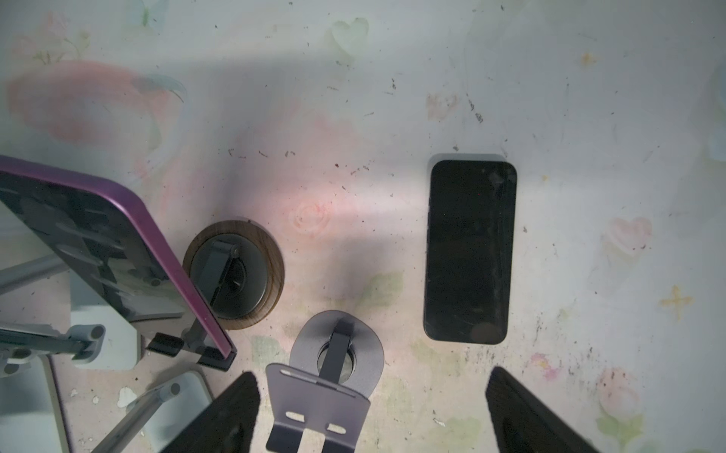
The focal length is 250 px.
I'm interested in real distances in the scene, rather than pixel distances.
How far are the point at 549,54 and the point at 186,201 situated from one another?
0.356 meters

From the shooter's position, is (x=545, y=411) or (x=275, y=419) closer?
(x=545, y=411)

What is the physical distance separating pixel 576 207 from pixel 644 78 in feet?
0.396

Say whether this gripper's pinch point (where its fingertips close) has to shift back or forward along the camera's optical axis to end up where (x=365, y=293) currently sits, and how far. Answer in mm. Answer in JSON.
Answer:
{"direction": "forward", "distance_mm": 139}

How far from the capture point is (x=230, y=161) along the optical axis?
0.241 meters

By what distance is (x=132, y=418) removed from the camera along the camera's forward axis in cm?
19.9

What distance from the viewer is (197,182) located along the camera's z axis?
9.54 inches

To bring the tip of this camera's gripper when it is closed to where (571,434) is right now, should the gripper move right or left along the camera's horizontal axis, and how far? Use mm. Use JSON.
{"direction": "right", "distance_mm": 52}

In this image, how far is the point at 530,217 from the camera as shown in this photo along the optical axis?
22.8cm

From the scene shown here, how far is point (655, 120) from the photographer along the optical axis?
222 mm

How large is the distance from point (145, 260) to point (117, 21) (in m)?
0.277

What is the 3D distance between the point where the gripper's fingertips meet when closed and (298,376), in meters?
0.063

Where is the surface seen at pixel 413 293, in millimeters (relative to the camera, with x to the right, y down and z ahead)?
(43, 50, 232)

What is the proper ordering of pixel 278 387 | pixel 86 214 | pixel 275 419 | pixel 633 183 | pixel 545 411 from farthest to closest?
pixel 633 183, pixel 275 419, pixel 278 387, pixel 86 214, pixel 545 411

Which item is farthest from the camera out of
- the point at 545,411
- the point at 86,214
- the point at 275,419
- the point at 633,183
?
the point at 633,183

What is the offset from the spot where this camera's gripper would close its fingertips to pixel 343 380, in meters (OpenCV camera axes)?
(-0.022, 0.074, 0.139)

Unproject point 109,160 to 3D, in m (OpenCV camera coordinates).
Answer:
(-0.250, -0.068, 0.248)

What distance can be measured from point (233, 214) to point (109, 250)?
4.75 inches

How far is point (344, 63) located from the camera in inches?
9.26

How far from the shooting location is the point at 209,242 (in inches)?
9.12

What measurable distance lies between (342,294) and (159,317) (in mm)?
133

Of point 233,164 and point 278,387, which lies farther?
point 233,164

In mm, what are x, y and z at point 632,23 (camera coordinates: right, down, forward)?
(233, -174, 223)

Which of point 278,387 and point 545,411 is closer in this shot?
point 545,411

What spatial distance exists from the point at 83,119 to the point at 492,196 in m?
0.394

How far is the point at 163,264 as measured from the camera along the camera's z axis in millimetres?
122

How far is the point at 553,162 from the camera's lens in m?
0.227
